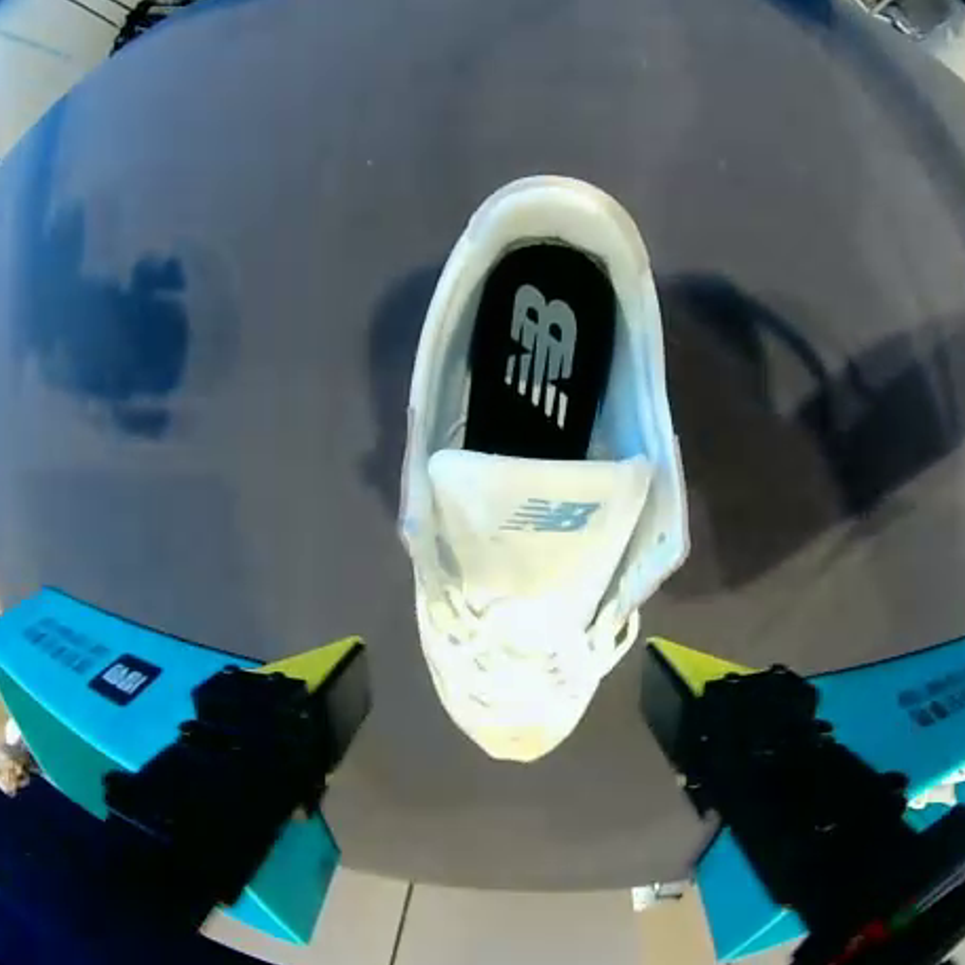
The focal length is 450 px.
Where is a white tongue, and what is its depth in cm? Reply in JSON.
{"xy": [537, 533], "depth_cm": 14.1}
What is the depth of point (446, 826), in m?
0.315
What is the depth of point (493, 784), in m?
0.296
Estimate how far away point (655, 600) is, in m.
0.253
